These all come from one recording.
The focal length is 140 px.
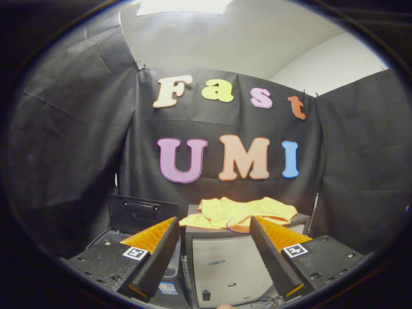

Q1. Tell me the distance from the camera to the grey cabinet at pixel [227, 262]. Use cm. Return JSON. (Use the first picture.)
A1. {"result_cm": 26.9}

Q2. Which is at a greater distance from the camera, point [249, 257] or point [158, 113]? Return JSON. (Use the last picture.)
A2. {"result": "point [158, 113]"}

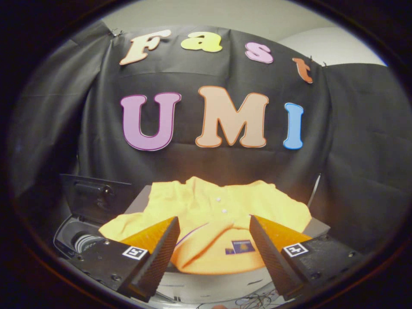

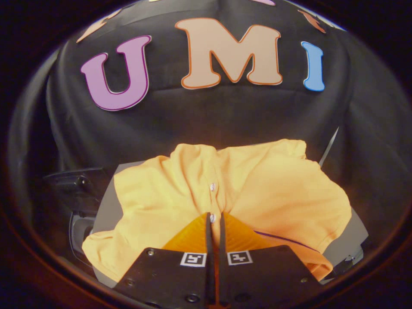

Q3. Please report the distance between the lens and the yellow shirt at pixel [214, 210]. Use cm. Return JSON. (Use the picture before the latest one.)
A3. {"result_cm": 23.1}

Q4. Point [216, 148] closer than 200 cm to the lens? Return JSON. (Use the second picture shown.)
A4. {"result": true}

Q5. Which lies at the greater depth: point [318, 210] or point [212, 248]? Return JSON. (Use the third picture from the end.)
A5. {"result": "point [318, 210]"}

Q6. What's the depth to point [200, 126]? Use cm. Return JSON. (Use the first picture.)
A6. {"result_cm": 85.2}

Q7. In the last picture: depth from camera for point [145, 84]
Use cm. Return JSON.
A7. {"result_cm": 36.4}

